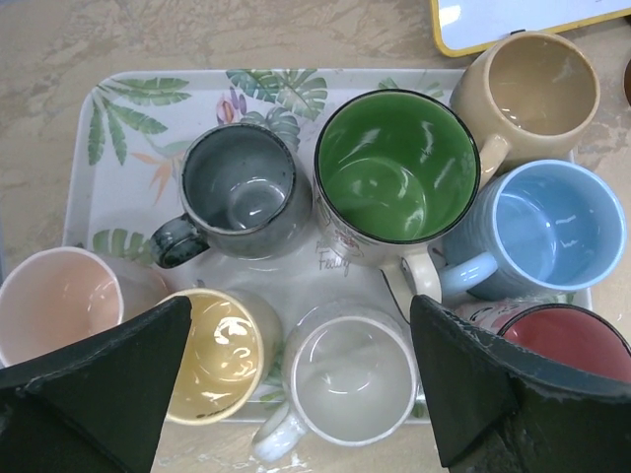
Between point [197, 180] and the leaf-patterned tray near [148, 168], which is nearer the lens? Point [197, 180]
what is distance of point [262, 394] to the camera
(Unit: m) 0.316 meters
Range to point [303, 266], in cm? 33.3 centimeters
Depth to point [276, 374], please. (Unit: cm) 31.8 centimeters
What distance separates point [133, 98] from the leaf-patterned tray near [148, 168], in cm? 7.4 centimeters
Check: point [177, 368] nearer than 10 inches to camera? Yes
